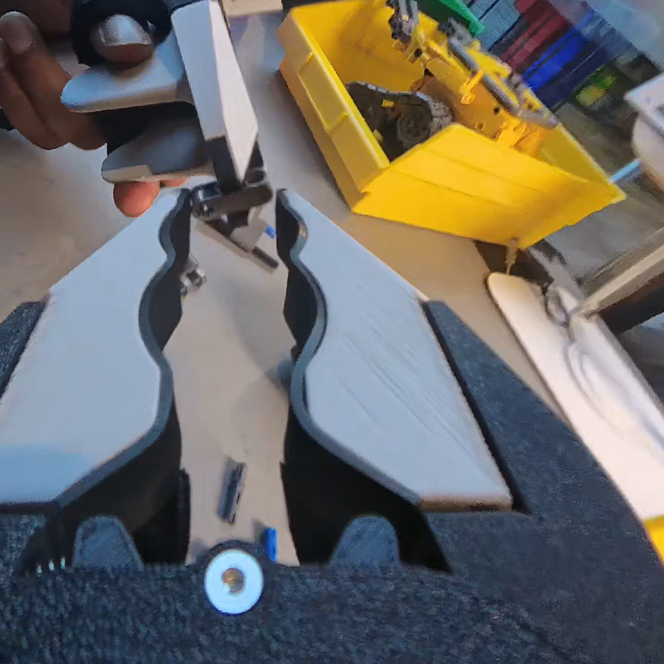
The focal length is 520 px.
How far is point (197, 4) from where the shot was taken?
0.140 meters

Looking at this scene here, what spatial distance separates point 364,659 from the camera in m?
0.053

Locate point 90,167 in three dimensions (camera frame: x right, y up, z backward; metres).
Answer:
(-0.131, 0.089, -0.249)

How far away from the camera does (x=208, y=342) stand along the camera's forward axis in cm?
24.6

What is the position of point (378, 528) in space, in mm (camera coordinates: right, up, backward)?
(4, -21, -66)

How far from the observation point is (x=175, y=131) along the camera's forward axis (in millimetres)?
180

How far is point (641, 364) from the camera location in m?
2.777

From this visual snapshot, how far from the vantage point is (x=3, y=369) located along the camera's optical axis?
7.4cm

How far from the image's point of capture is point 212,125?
0.434 feet

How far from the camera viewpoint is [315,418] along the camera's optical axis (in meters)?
0.077

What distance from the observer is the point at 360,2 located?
443mm

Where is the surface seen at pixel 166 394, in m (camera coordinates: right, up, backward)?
(-0.025, -0.009, -0.075)
